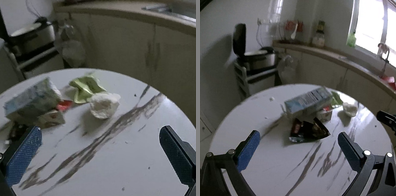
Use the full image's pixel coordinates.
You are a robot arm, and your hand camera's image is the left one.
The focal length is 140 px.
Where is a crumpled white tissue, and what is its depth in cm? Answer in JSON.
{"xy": [103, 105], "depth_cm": 25.6}
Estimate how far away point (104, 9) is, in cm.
67.3
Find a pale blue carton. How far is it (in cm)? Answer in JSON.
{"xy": [32, 99], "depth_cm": 24.1}
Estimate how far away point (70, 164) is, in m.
0.202
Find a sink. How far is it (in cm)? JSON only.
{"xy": [187, 10], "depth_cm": 78.4}
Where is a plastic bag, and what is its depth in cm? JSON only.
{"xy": [73, 49], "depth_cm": 80.5}
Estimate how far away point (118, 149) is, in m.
0.216
